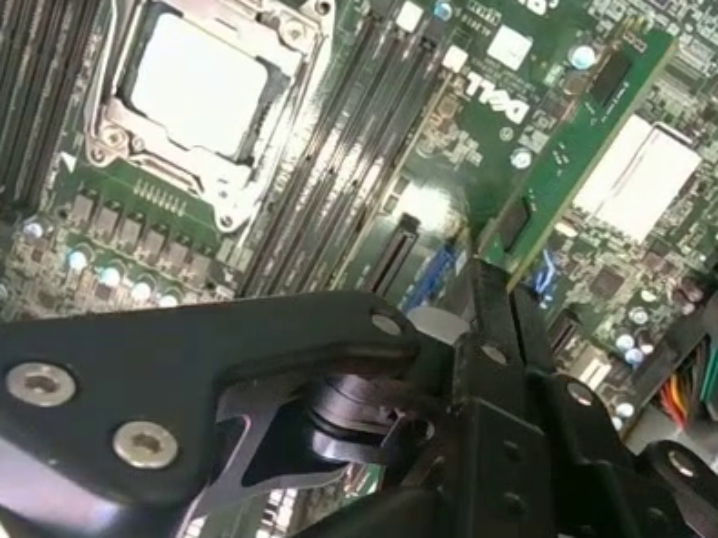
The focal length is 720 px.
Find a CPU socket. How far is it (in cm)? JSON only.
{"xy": [213, 68], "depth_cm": 26.5}
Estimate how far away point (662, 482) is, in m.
0.12
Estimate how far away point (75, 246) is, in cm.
30.5
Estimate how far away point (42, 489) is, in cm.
6.9
